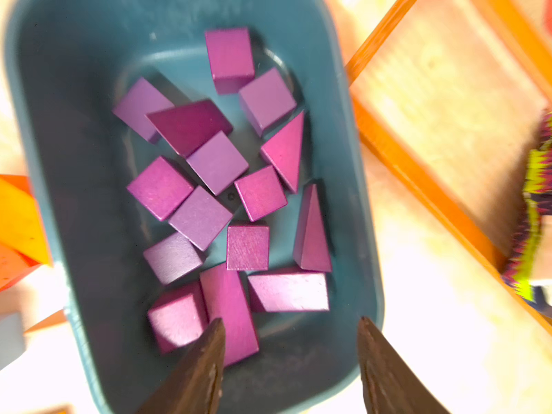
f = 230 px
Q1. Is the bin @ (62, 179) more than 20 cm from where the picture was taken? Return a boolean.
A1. False

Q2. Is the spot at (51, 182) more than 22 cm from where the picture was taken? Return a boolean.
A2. False

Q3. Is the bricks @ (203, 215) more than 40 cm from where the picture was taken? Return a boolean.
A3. False

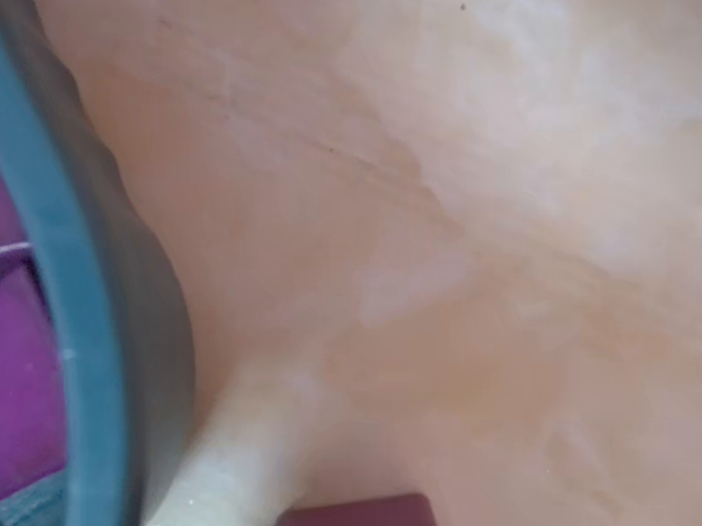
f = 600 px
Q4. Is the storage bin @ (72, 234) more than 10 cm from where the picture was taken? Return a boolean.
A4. False

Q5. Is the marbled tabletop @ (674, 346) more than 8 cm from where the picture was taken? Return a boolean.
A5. True

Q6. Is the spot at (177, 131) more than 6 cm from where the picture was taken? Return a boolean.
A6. True

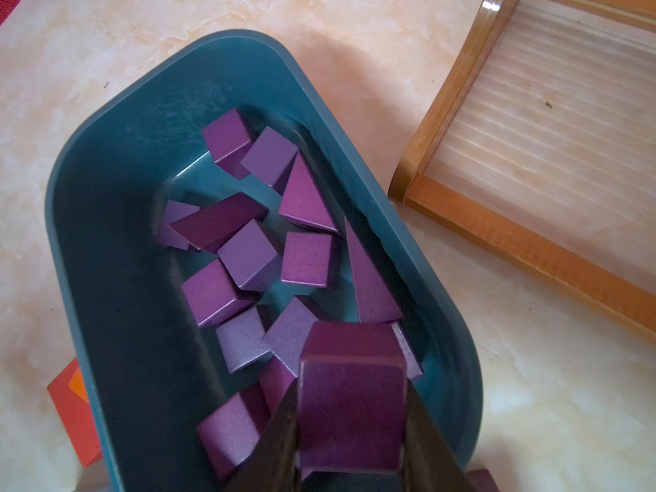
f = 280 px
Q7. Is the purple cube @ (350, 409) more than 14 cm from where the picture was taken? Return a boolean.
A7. False

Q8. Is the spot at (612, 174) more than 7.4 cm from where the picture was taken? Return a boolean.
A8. True

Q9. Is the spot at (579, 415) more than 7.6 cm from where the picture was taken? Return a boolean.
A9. True

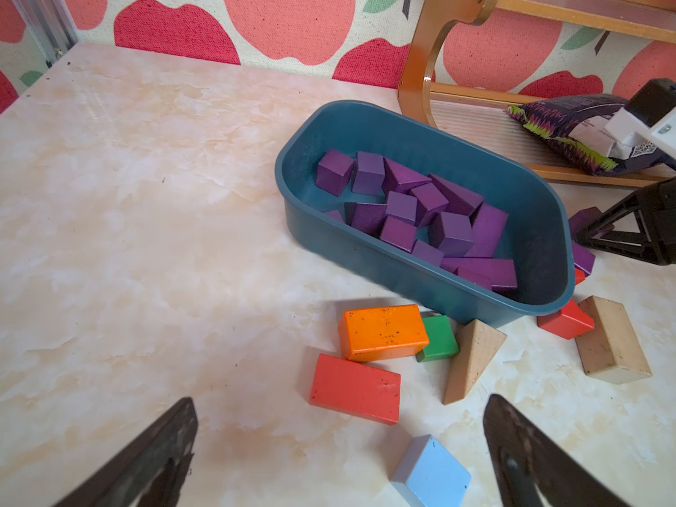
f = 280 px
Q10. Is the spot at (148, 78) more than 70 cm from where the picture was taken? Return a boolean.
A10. False

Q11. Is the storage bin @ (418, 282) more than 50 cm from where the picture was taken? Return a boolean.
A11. False

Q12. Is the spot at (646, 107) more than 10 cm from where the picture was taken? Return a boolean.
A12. True

